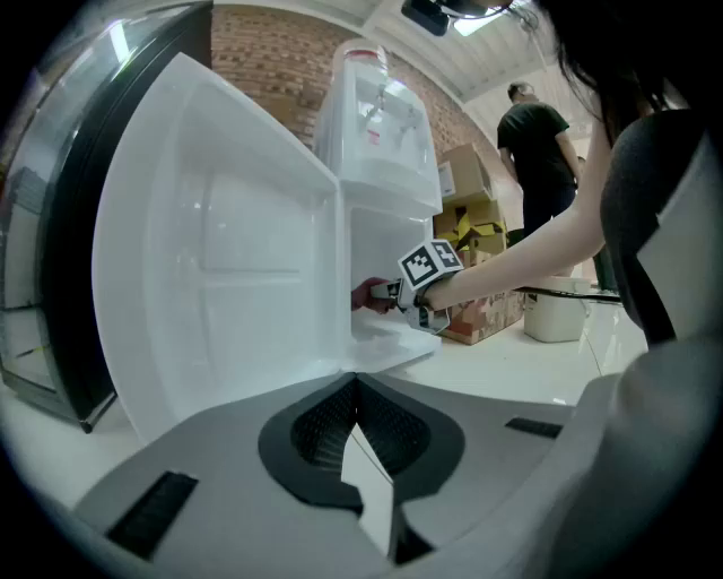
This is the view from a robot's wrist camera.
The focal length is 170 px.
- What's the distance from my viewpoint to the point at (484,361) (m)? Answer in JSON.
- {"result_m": 0.392}
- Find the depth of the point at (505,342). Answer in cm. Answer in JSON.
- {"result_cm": 49.2}
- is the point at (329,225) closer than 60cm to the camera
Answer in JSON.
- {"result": true}
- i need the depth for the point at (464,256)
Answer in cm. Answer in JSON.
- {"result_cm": 50.5}
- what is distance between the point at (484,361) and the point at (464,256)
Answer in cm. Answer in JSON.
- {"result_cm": 32.9}
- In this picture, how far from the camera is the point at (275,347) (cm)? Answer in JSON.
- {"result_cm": 20.5}
